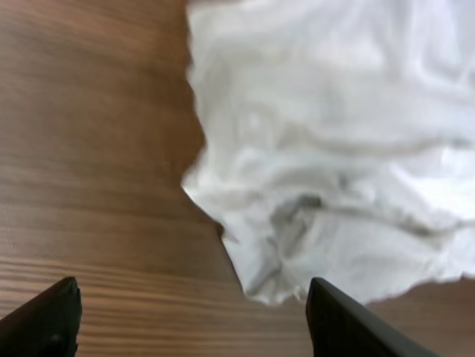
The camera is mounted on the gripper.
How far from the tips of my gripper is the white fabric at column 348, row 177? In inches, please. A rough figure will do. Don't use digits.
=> six inches
